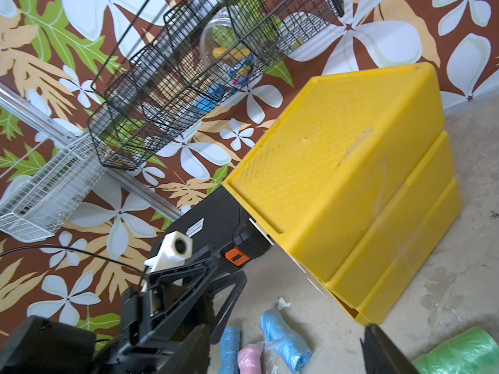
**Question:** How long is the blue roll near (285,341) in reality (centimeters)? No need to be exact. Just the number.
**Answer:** 10

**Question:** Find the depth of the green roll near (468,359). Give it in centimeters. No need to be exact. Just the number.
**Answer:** 23

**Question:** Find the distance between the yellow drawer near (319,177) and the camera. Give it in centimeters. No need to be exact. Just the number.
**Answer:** 22

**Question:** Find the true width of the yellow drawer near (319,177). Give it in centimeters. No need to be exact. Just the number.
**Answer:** 20

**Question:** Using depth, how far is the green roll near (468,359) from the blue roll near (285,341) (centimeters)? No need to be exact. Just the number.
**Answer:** 22

